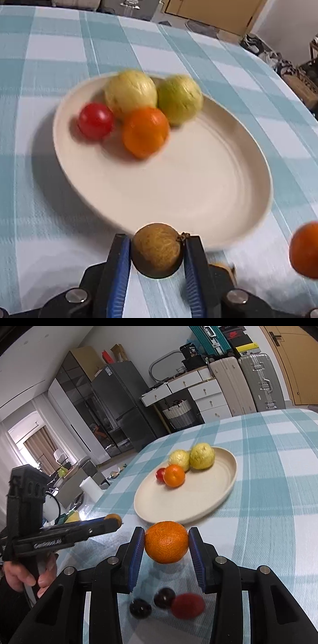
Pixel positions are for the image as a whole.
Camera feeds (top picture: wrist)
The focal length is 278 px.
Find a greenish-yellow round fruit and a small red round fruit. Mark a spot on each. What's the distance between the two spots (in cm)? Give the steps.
Greenish-yellow round fruit: at (180, 98), depth ≈ 25.8 cm
Small red round fruit: at (96, 120), depth ≈ 22.2 cm
Difference in the image plane ≈ 7.7 cm
Depth difference = 25.8 − 22.2 = 3.6 cm
Distance = √(difference in the image plane² + depth difference²) = √(7.7² + 3.6²) = 8.5 cm
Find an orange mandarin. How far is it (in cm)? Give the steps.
Location: (145, 132)
Edges: (122, 144), (166, 120)
Span in the image = √((166 − 122)² + (144 − 120)²) = 50 px
Actual span ≈ 4.2 cm
Depth = focal length × actual span / span in the image = 278 × 4.2 / 50 = 23.4 cm
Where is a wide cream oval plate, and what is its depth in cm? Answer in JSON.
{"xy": [210, 182], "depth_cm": 25.6}
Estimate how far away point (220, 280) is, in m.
0.088
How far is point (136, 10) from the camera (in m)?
1.532
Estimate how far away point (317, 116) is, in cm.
159.1
